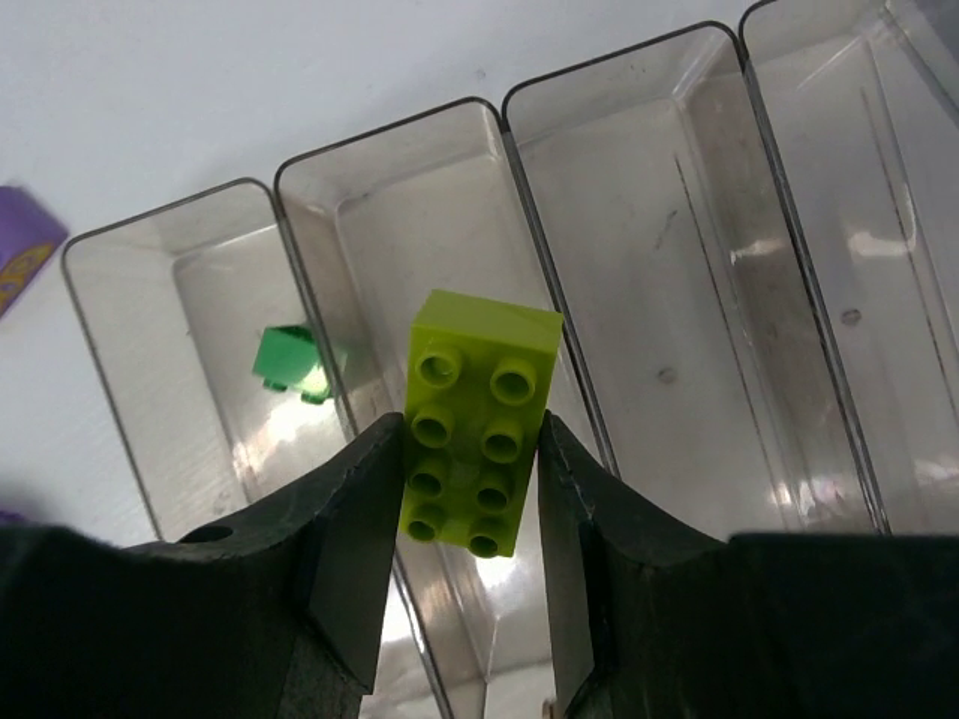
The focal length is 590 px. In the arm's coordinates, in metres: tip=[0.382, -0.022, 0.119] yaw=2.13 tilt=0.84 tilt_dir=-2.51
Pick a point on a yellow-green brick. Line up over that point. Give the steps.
Yellow-green brick: at (477, 424)
Going straight down, the gripper lands at: (470, 429)
Offset right in the image ~ 0.004 m
Offset up in the image ~ 0.003 m
Image right, in the arm's axes = (cos(yaw), sin(yaw)) = (cos(2.13), sin(2.13)) = (-0.531, 0.848)
Image up, in the arm's axes = (-sin(yaw), cos(yaw)) = (-0.848, -0.531)
Move = offset right * image right + offset up * image up = 0.004 * (-0.531, 0.848) + 0.003 * (-0.848, -0.531) = (-0.005, 0.002) m
New position = tip + move = (0.382, -0.022) + (-0.005, 0.002) = (0.377, -0.020) m
Distance to move = sqrt((-0.005)**2 + 0.002**2) = 0.005 m
Lined up to begin with (within 0.02 m)? 0.005 < 0.02, so yes
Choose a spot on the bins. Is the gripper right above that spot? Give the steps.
Bins: at (675, 270)
Going straight down, the gripper lands at: (470, 429)
Offset right in the image ~ 0.073 m
Offset up in the image ~ 0.051 m
Image right, in the arm's axes = (cos(yaw), sin(yaw)) = (cos(2.13), sin(2.13)) = (-0.531, 0.848)
Image up, in the arm's axes = (-sin(yaw), cos(yaw)) = (-0.848, -0.531)
Move = offset right * image right + offset up * image up = 0.073 * (-0.531, 0.848) + 0.051 * (-0.848, -0.531) = (-0.082, 0.035) m
New position = tip + move = (0.382, -0.022) + (-0.082, 0.035) = (0.300, 0.013) m
Distance to move = sqrt((-0.082)**2 + 0.035**2) = 0.089 m
Lined up (within 0.02 m)? 0.089 >= 0.02, so no
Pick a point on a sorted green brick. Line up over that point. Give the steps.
Sorted green brick: at (292, 363)
Going straight down, the gripper lands at: (470, 429)
Offset right in the image ~ -0.076 m
Offset up in the image ~ 0.013 m
Image right, in the arm's axes = (cos(yaw), sin(yaw)) = (cos(2.13), sin(2.13)) = (-0.531, 0.848)
Image up, in the arm's axes = (-sin(yaw), cos(yaw)) = (-0.848, -0.531)
Move = offset right * image right + offset up * image up = -0.076 * (-0.531, 0.848) + 0.013 * (-0.848, -0.531) = (0.029, -0.071) m
New position = tip + move = (0.382, -0.022) + (0.029, -0.071) = (0.411, -0.093) m
Distance to move = sqrt(0.029**2 + (-0.071)**2) = 0.077 m
Lined up to begin with (within 0.02 m)? 0.077 >= 0.02, so no
